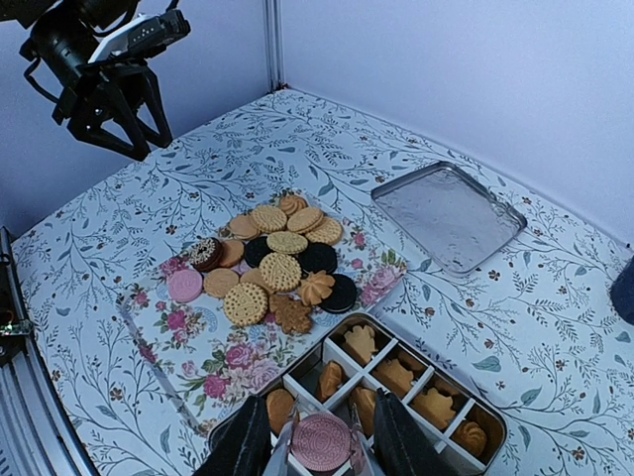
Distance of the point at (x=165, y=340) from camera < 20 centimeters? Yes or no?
no

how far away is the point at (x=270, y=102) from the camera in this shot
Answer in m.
0.726 meters

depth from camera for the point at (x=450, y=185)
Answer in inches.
19.9 inches

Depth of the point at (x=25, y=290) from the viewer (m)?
0.363 meters

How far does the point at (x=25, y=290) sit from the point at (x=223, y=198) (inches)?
13.5 inches

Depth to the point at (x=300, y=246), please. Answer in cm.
38.2 centimeters

